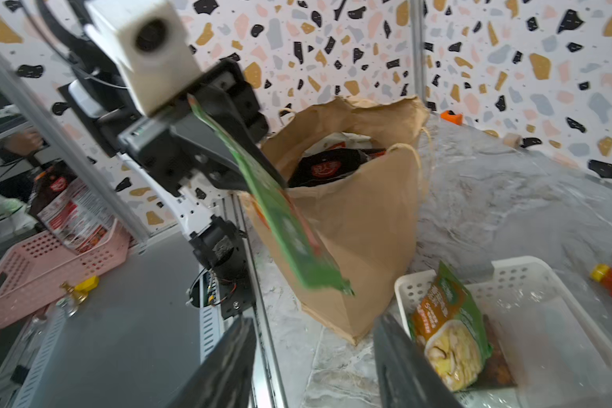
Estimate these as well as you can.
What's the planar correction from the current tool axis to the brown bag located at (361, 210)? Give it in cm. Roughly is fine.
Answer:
Right 5 centimeters and down 9 centimeters
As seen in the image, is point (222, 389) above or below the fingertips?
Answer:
Below
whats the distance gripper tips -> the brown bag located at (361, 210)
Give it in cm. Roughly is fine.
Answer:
23 centimeters
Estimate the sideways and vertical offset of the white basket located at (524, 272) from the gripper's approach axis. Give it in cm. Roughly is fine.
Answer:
Right 30 centimeters and down 20 centimeters
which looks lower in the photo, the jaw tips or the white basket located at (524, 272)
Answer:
The jaw tips
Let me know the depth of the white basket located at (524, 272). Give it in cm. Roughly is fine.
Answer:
38 centimeters
